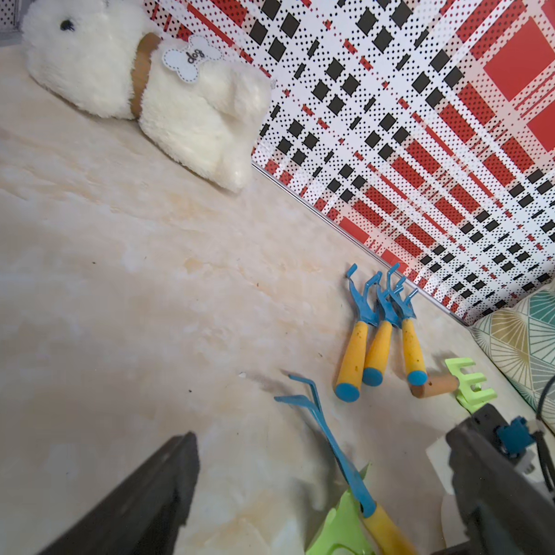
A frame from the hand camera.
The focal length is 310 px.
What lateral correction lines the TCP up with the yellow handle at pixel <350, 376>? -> 0.029 m right
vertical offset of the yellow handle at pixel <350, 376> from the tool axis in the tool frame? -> 0.143 m down
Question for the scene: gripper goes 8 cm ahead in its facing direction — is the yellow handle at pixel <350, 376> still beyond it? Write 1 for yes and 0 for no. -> 1
